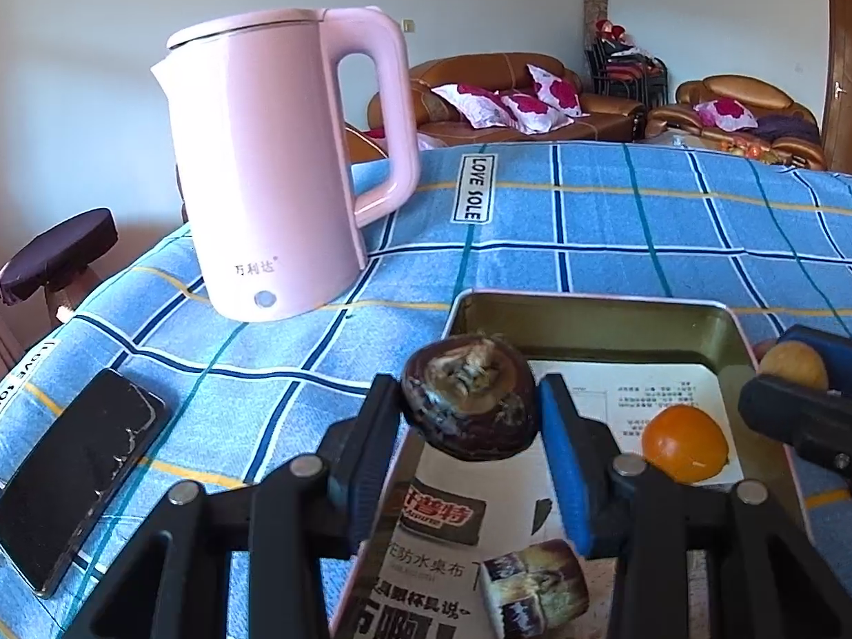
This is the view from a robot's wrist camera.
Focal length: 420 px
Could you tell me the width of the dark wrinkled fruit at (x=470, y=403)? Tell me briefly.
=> Maybe 1.4 inches.
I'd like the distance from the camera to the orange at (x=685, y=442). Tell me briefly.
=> 5.8 inches or so.
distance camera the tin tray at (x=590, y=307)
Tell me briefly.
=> 8.5 inches, roughly.
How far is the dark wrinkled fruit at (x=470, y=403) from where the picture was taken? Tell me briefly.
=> Roughly 4.1 inches.
